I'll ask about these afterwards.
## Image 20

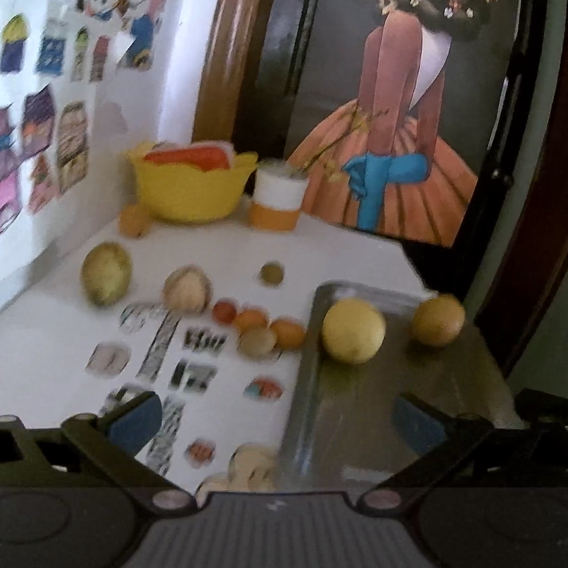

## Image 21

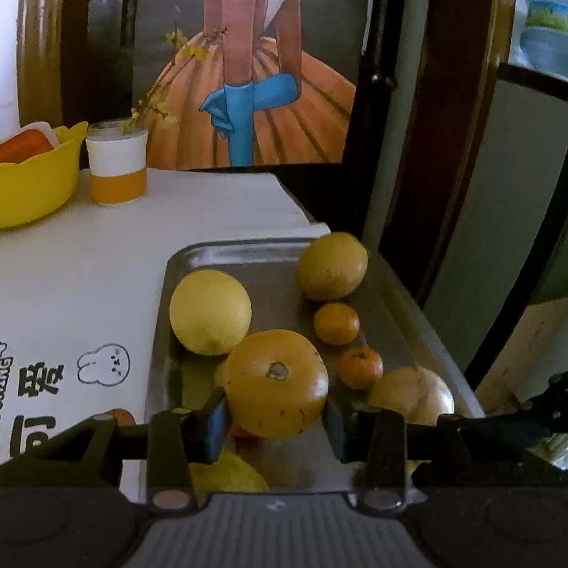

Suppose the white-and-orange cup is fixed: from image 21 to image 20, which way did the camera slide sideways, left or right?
Left
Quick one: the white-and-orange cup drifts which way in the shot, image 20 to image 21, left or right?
Left
